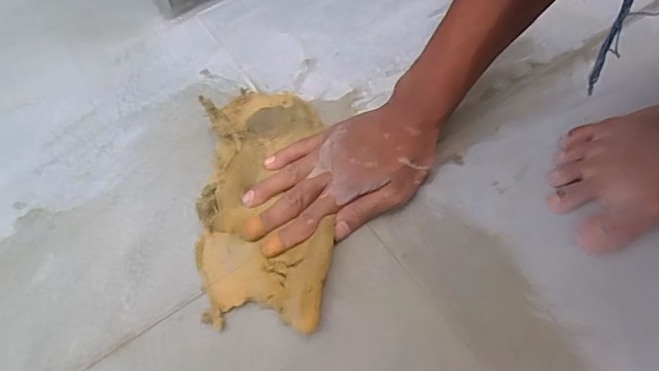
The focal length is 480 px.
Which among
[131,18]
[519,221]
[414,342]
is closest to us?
[414,342]

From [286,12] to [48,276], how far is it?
36.6 cm

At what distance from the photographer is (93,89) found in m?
0.513

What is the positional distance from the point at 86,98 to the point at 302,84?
229 millimetres

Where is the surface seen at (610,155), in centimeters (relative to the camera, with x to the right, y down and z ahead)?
(24.2, -2.6, 41.4)

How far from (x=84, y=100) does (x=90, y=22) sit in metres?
0.123

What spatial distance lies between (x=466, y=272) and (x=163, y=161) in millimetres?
297

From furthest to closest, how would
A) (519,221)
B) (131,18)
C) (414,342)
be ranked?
(131,18) → (519,221) → (414,342)

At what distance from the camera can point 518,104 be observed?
1.549ft

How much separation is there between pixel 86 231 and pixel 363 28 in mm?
351

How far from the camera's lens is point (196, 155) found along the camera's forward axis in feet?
1.519

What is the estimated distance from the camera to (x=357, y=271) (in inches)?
15.55

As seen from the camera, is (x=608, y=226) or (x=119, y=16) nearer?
(x=608, y=226)

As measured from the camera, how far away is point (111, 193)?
449mm

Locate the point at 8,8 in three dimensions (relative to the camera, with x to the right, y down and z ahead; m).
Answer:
(-0.388, -0.214, 0.580)

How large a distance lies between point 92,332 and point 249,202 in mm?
162

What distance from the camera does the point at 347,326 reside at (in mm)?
374

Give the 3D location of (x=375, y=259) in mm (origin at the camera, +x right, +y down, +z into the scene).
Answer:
(38, 62, 399)

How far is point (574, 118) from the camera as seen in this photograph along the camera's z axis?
1.505ft

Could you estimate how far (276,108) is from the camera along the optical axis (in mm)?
467

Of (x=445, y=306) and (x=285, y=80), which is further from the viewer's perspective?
(x=285, y=80)

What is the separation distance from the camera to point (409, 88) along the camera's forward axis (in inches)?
16.10
